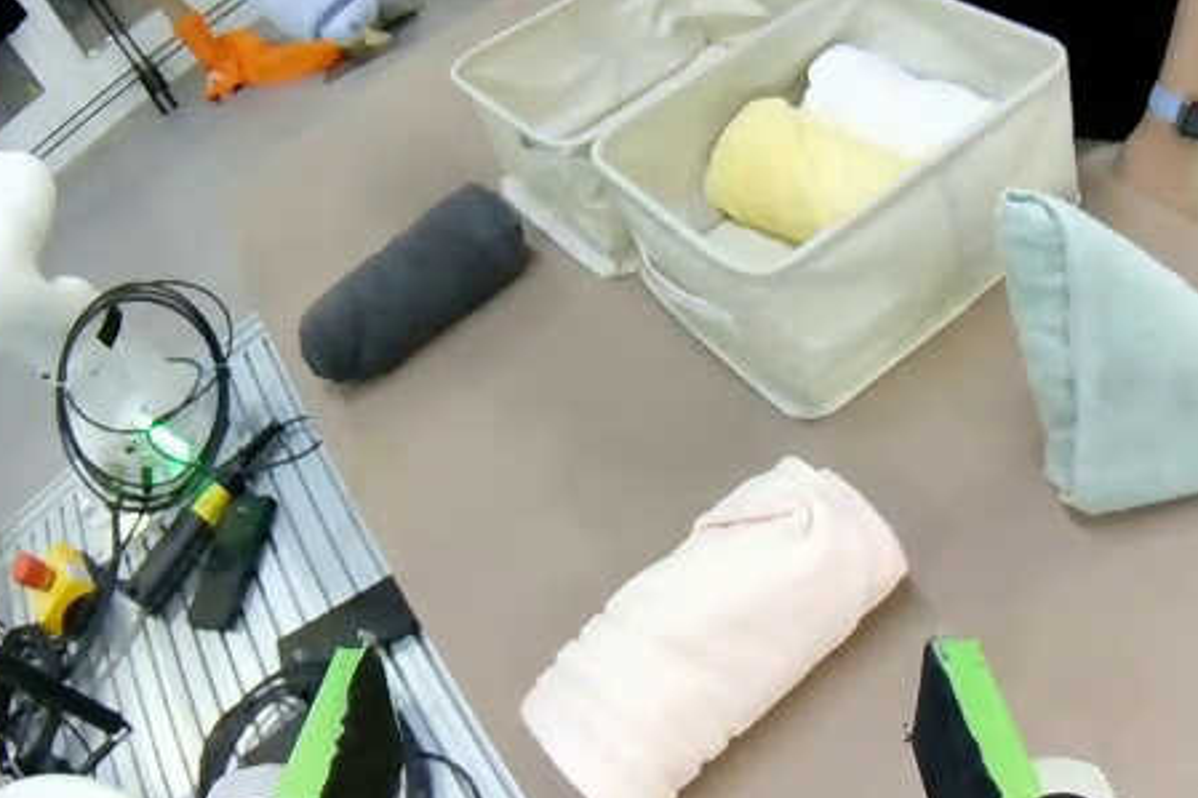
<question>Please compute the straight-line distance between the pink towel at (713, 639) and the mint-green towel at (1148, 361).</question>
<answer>It comes to 0.260 m.</answer>
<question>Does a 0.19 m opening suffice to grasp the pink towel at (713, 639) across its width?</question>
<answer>yep</answer>
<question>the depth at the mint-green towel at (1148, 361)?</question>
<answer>Roughly 0.446 m from the viewpoint.</answer>
